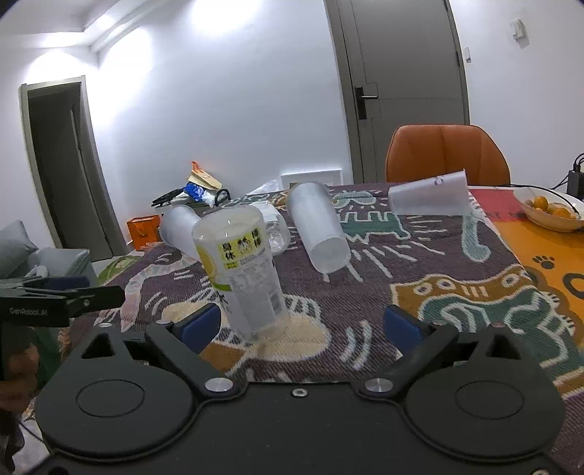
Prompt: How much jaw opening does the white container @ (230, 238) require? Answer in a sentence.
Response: I'd put it at 2.2 inches.

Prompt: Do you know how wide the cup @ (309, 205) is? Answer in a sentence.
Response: That'd be about 2.3 inches.

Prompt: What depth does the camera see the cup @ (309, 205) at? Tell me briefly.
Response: Roughly 16.2 inches from the viewpoint.

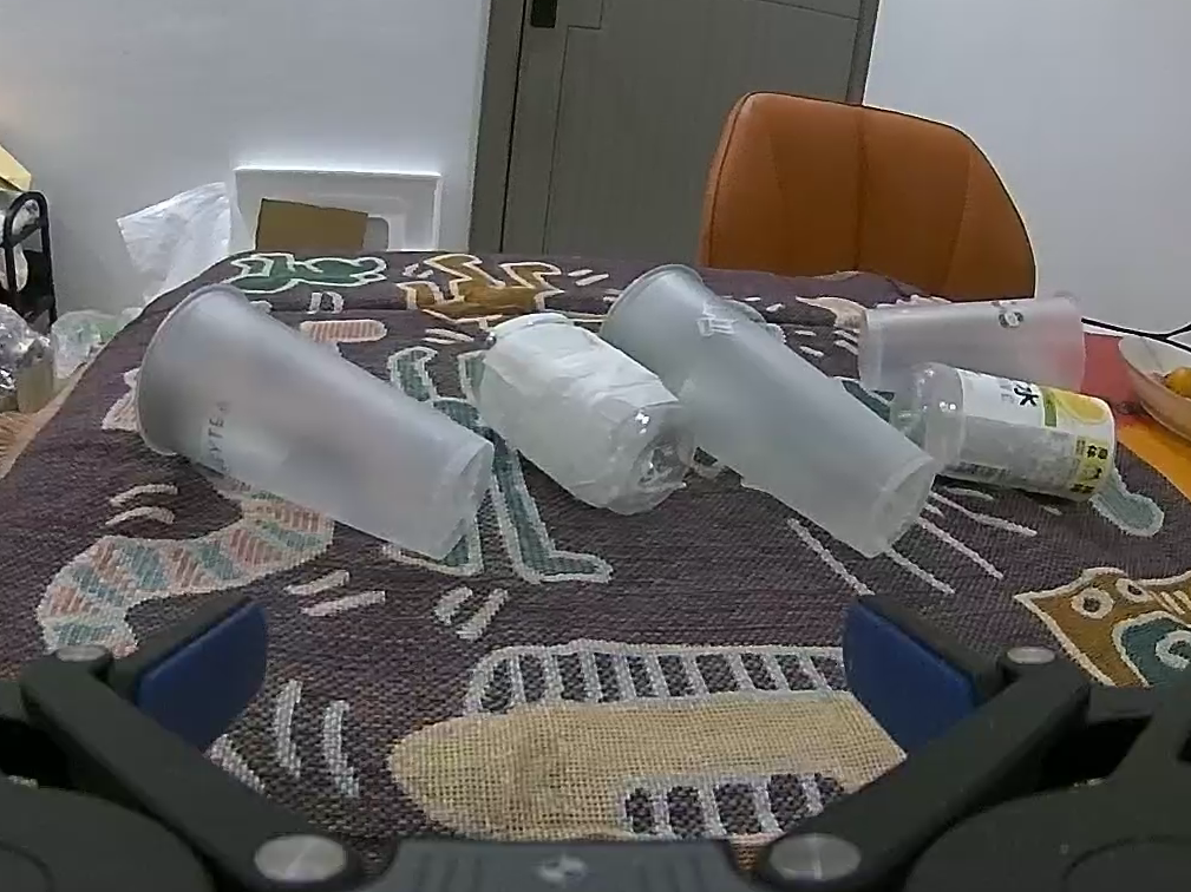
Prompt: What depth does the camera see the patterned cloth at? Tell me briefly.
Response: Roughly 12.2 inches from the viewpoint.

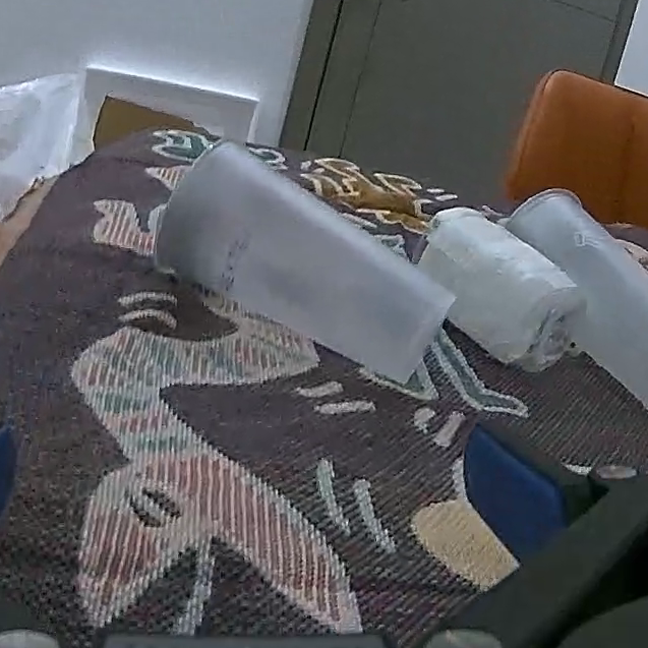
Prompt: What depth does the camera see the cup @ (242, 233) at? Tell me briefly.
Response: Roughly 15.3 inches from the viewpoint.

